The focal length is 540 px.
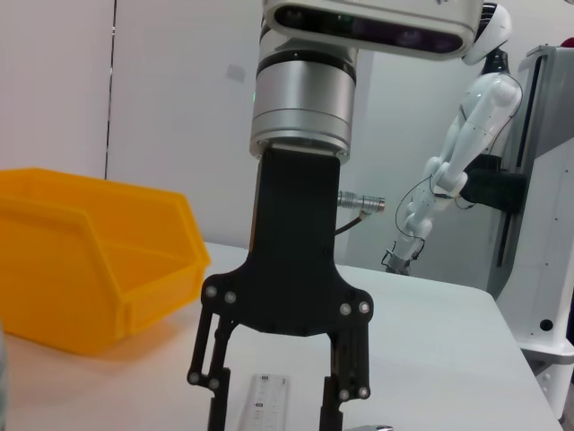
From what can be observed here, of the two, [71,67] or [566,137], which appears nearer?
[71,67]

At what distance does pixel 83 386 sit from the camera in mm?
392

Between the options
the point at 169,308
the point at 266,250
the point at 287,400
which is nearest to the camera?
the point at 266,250

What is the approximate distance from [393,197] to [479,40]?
2.258ft

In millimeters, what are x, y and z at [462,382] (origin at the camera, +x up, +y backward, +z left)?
(-140, -467, -154)

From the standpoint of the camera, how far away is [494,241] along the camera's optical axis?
1999 mm

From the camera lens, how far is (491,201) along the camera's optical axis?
1.901m

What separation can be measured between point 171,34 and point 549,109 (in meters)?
1.399

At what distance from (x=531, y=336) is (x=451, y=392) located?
1634 millimetres

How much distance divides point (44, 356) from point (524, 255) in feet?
5.724

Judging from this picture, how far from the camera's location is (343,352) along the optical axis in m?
0.255

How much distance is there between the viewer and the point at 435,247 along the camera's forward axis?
2209 mm

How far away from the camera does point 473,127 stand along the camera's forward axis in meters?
1.745

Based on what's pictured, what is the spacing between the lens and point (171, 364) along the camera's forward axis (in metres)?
0.440

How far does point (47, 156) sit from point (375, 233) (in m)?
1.749

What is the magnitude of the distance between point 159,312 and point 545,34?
82.60 inches

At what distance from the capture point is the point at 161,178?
86.0cm

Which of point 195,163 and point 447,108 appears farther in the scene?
point 447,108

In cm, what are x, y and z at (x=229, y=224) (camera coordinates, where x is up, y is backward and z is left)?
(-1.1, -85.0, 8.1)

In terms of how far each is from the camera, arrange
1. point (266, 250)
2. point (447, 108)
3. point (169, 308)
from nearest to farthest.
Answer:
point (266, 250) < point (169, 308) < point (447, 108)

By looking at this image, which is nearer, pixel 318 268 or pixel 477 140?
pixel 318 268

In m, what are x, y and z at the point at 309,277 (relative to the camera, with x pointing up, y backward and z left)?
(-0.028, -0.254, -0.013)

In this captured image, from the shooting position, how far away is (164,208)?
0.520 m
